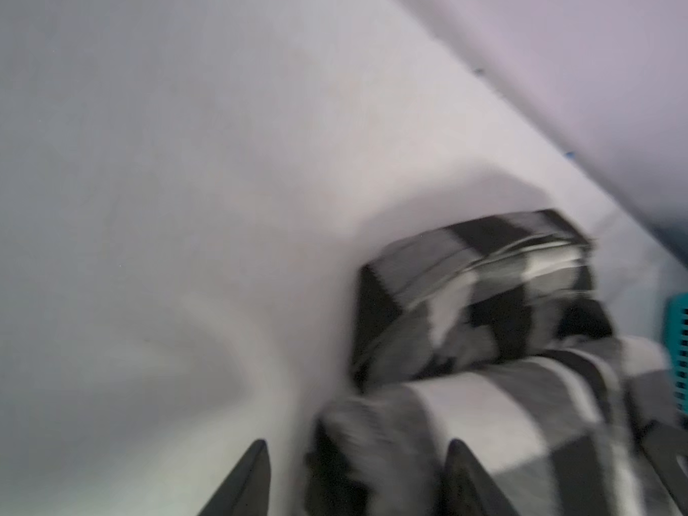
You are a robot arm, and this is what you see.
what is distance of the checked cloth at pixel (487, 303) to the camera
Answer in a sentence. The distance between the lens and the checked cloth at pixel (487, 303) is 15.4cm.
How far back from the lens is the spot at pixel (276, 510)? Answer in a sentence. In camera coordinates, the spot at pixel (276, 510) has a depth of 11.8cm.
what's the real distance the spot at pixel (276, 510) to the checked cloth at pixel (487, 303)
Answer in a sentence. The Euclidean distance from the spot at pixel (276, 510) to the checked cloth at pixel (487, 303) measures 11.5cm.
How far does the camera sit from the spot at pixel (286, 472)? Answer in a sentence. The camera's distance to the spot at pixel (286, 472) comes out to 12.0cm.
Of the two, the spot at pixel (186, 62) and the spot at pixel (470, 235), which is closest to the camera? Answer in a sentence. Of the spot at pixel (186, 62) and the spot at pixel (470, 235), the one in front from the camera's view is the spot at pixel (186, 62).
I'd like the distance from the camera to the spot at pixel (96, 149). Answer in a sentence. Measured from the camera, the spot at pixel (96, 149) is 9.0cm away.
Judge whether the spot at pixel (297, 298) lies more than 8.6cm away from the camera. Yes
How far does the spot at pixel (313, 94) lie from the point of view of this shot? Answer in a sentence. In camera coordinates, the spot at pixel (313, 94) has a depth of 12.2cm.
